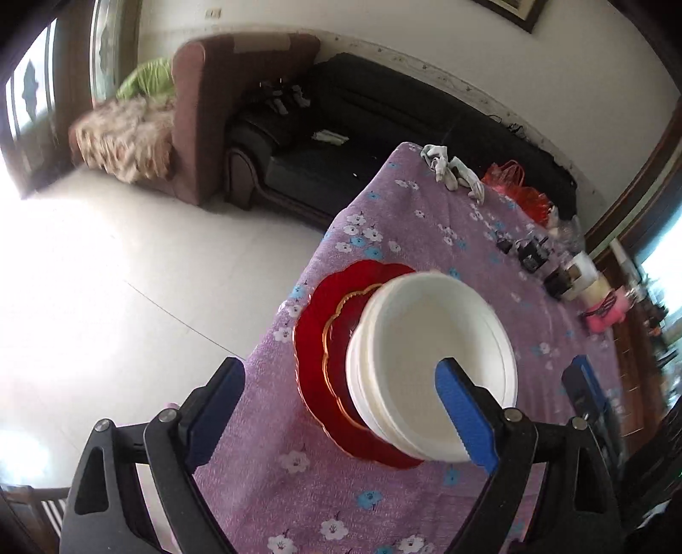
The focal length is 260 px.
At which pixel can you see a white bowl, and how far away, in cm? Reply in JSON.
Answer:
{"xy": [431, 354], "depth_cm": 21.3}

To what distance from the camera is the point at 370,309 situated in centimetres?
17.6

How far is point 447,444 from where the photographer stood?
140mm

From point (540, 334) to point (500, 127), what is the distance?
4.581ft

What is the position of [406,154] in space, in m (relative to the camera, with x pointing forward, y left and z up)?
(0.570, -0.162, 0.327)

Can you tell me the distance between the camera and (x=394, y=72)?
1.118 meters

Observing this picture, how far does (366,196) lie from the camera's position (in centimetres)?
41.8

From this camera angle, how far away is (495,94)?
41.94 inches

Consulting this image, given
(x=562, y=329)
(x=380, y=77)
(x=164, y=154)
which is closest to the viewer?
(x=562, y=329)

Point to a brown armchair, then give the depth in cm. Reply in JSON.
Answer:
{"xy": [222, 98], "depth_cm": 82.2}

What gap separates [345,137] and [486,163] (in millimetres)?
815

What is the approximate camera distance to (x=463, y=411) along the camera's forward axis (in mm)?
81

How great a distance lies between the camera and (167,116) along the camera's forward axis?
106.5 centimetres

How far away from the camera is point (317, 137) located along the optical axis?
1234 millimetres

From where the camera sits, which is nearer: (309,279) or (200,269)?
(309,279)

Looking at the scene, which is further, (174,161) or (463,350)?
(174,161)

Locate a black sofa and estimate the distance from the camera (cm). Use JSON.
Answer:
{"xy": [384, 124], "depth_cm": 123.5}

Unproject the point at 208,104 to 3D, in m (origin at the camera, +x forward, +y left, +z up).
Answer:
(0.792, 0.551, 0.762)

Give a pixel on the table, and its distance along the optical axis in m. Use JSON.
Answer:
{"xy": [460, 239], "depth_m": 0.444}

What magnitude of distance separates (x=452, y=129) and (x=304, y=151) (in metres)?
0.826

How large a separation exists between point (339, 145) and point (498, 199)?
915 millimetres

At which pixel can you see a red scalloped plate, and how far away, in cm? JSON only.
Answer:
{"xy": [318, 354], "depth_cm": 21.2}
